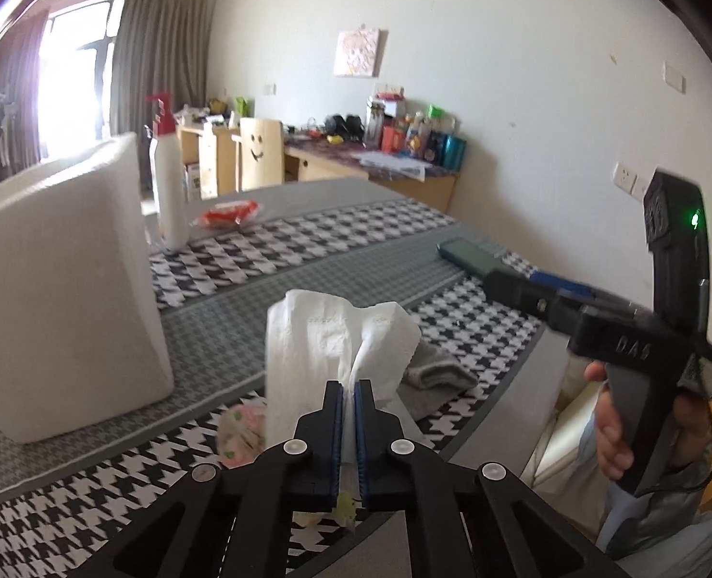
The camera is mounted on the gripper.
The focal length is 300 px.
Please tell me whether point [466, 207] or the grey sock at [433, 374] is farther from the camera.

That's point [466, 207].

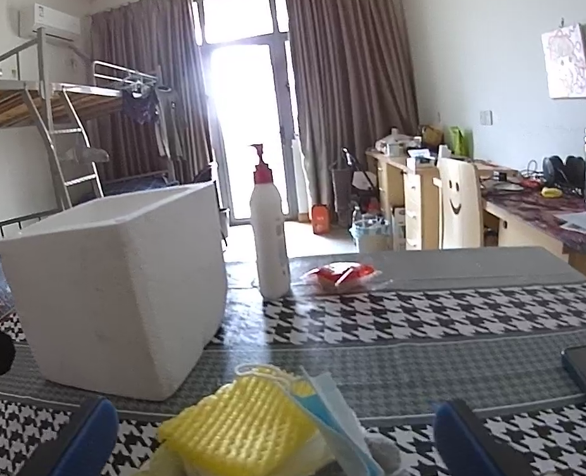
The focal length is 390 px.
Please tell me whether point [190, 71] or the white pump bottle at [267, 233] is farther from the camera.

That's point [190, 71].

